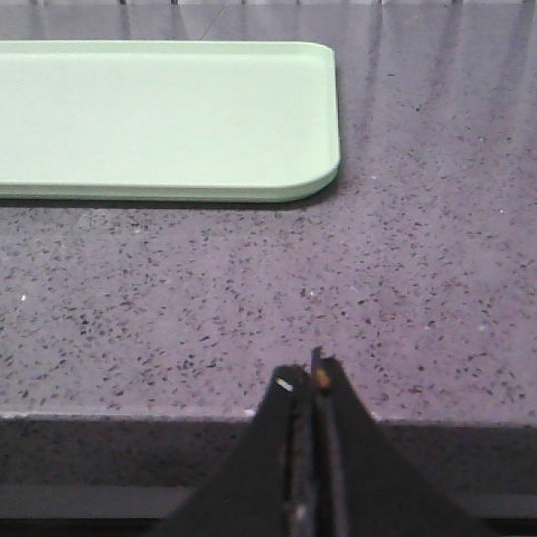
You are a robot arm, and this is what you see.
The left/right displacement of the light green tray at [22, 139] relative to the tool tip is 0.172 m left.
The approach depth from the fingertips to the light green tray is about 0.241 m.
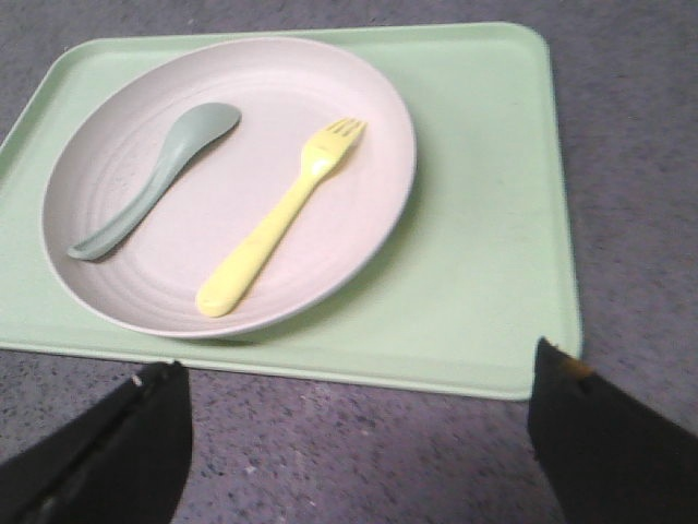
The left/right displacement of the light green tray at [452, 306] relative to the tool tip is 0.050 m right.
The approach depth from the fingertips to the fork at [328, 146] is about 0.234 m.
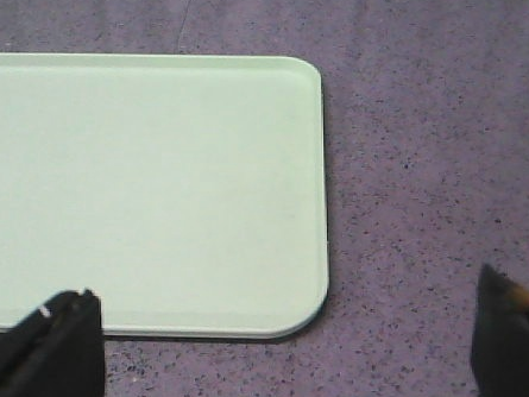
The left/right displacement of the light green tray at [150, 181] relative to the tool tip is 0.085 m left.
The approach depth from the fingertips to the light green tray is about 0.260 m.
